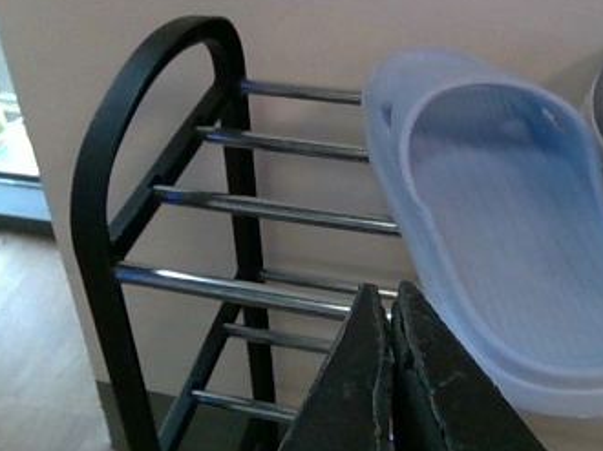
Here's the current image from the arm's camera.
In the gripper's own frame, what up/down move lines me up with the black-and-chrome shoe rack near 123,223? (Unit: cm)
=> Down by 14.3 cm.
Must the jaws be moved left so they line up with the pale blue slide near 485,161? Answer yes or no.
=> No.
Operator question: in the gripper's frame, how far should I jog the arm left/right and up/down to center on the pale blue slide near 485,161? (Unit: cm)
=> Right by 7.0 cm; down by 12.4 cm.
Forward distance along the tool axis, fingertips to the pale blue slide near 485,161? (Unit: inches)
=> ~9.4 in.
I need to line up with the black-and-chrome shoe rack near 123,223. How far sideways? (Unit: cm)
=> Left by 11.0 cm.
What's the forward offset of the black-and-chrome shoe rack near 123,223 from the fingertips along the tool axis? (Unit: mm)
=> ~212 mm.
